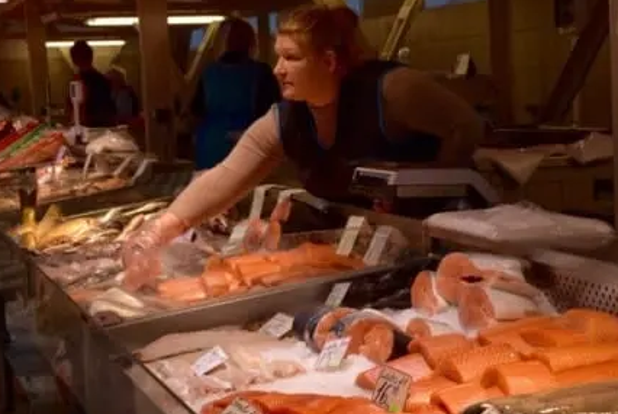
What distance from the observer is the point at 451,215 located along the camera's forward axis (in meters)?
4.21

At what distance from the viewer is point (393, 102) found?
188 inches

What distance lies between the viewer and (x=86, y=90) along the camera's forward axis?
11695 mm

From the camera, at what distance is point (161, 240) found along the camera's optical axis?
501cm

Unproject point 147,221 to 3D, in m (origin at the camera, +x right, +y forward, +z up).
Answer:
(-0.68, 5.45, -0.06)

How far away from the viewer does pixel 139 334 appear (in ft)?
12.8

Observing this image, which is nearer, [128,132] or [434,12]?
[128,132]

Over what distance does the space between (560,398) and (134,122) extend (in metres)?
9.89

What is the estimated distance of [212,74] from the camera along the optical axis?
9.02 meters

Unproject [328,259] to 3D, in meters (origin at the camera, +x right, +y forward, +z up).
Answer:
(0.07, 4.50, -0.18)

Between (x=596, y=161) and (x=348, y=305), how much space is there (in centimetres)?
242

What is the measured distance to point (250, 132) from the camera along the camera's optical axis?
510cm

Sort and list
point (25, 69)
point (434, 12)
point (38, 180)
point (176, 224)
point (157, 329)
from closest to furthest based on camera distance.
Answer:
point (157, 329) → point (176, 224) → point (38, 180) → point (434, 12) → point (25, 69)

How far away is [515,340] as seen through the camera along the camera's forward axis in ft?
10.6

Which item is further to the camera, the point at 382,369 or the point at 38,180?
the point at 38,180

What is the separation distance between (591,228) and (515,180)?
1.97 metres

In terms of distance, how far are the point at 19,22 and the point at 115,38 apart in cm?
212

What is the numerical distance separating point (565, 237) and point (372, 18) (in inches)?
518

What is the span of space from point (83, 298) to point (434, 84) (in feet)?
5.28

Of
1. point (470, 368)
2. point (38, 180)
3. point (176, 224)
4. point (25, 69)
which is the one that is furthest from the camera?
point (25, 69)

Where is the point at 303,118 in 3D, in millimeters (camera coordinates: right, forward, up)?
(-18, 5012, 342)

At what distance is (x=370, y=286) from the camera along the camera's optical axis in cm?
414
